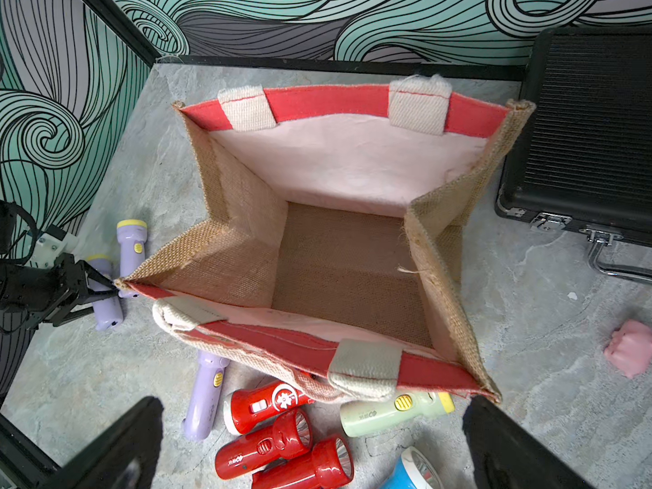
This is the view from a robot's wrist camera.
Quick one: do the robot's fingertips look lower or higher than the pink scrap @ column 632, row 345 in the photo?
Lower
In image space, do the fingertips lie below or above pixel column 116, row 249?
Below
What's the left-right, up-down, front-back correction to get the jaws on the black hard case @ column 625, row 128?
12.6in to the right / 1.8in up / 10.3in forward
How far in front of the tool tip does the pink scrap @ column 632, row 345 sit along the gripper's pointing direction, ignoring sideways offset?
About 6.1in
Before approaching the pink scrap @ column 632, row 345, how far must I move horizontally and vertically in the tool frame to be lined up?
12.1in to the right / 4.9in down
